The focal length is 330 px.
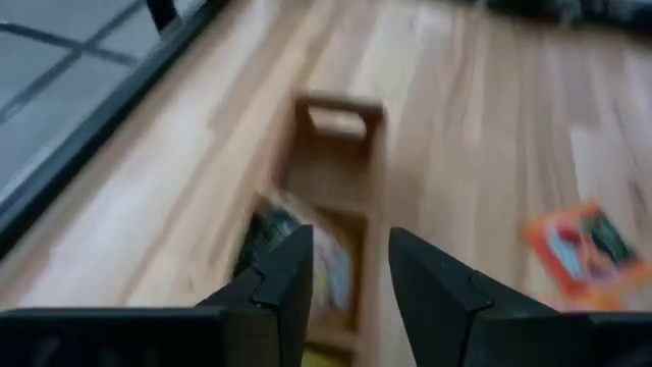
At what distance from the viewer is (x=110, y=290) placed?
22.3cm

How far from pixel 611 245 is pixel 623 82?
0.23 metres

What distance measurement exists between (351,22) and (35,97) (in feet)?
5.88

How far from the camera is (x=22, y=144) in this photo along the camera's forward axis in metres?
1.37

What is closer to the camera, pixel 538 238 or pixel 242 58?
pixel 538 238

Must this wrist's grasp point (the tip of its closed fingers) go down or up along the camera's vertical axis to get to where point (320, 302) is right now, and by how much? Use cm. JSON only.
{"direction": "down", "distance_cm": 4.6}

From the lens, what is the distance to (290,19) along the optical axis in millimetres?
408

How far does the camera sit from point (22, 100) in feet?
4.94

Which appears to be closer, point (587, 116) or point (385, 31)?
point (587, 116)

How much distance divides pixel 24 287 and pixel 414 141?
1.045ft

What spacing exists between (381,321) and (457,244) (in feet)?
0.28

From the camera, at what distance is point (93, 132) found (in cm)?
28.2

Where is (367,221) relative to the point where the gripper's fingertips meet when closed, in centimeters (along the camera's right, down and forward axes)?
(1.4, 0.3, 9.8)

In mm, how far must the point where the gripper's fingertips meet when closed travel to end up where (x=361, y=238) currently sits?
102

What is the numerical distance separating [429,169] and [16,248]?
324 millimetres

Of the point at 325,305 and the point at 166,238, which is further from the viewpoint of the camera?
the point at 166,238

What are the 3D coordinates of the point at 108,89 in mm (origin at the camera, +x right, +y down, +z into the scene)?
(-209, -92, 311)

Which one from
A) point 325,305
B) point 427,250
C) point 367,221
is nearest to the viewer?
point 427,250

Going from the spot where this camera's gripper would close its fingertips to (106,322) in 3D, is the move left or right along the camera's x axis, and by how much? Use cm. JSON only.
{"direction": "left", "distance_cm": 3.3}

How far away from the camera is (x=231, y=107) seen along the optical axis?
1.053ft

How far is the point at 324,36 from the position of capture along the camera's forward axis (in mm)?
393

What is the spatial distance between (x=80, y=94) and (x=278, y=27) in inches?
63.59

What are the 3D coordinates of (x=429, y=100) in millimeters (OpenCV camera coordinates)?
(104, -89, 340)

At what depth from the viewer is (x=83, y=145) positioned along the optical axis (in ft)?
0.90

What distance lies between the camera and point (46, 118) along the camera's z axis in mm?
1453

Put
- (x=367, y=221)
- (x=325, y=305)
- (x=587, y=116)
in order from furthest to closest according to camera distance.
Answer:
(x=587, y=116), (x=367, y=221), (x=325, y=305)

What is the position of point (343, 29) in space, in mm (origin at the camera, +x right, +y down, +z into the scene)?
(19, -193, 402)
